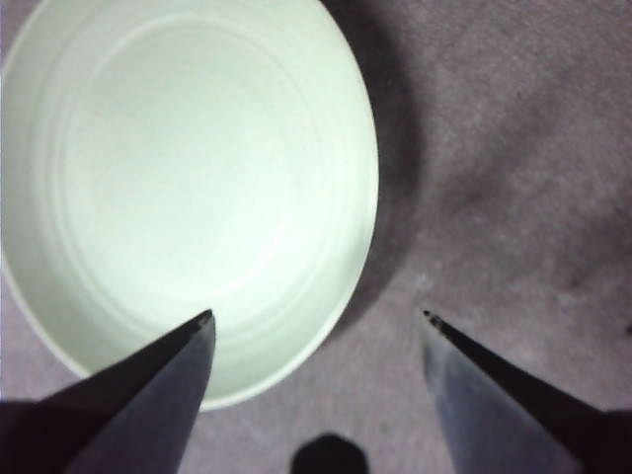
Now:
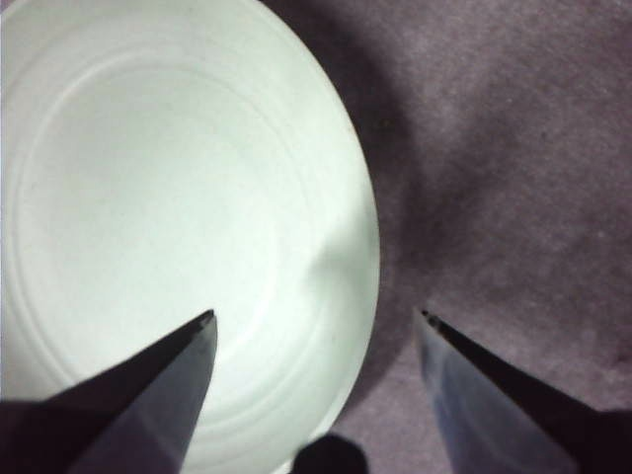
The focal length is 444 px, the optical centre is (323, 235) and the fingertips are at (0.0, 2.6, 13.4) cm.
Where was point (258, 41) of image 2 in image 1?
[285, 7]
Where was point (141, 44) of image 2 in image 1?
[183, 7]
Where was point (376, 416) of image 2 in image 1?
[368, 332]
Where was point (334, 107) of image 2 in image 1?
[348, 63]
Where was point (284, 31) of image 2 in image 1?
out of view
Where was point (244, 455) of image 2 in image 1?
[256, 361]
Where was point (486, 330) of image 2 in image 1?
[464, 260]
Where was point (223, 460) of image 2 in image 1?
[239, 366]
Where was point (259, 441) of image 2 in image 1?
[269, 349]
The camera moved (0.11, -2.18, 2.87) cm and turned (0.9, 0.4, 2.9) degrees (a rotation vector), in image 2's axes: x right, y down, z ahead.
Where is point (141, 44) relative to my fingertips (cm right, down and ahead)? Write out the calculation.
Match in image 1: (183, 7)
Lens distortion: small
With the camera's turn undone = (183, 7) rotated by (-0.9, -0.4, -2.9) degrees = (170, 23)
Shift in x = 170 - 141 = 29 px
Pixels from centre = 170 - 323 = -153 px
Depth = (focal length * move right - pixels from centre * move ahead) / shift = (444 * 0.11 - (-153) * 2.87) / 29 = (48.84 - (-439.11)) / 29 = 487.95 / 29 = 16.8 cm
Right of the camera = (x - centre x) * depth / focal length = (141 - 323) * 16.8 / 444 = -6.9 cm
Down from the camera = (y - centre y) * depth / focal length = (44 - 235) * 16.8 / 444 = -7.2 cm
From the fingertips = (right, down, depth) - fingertips = (-6.9, -7.2, 16.8) - (0.0, 2.6, 13.4) = (-6.9, -9.8, 3.4) cm
Between the fingers? no
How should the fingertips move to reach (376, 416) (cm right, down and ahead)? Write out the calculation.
Match in image 1: (368, 332)
Lens distortion: small
With the camera's turn undone = (368, 332) rotated by (-0.9, -0.4, -2.9) degrees = (370, 337)
Shift in y = 337 - 416 = -79 px
Pixels from centre = 337 - 235 = 102 px
Depth = (focal length * move down - pixels from centre * move ahead) / shift = (444 * (-2.18) - 102 * 2.87) / (-79) = (-967.92 - 292.74) / (-79) = -1260.66 / (-79) = 16.0 cm
Right of the camera = (x - centre x) * depth / focal length = (376 - 323) * 16.0 / 444 = 1.9 cm
Down from the camera = (y - centre y) * depth / focal length = (416 - 235) * 16.0 / 444 = 6.5 cm
From the fingertips = (right, down, depth) - fingertips = (1.9, 6.5, 16.0) - (0.0, 2.6, 13.4) = (1.9, 3.9, 2.6) cm
Between the fingers? no
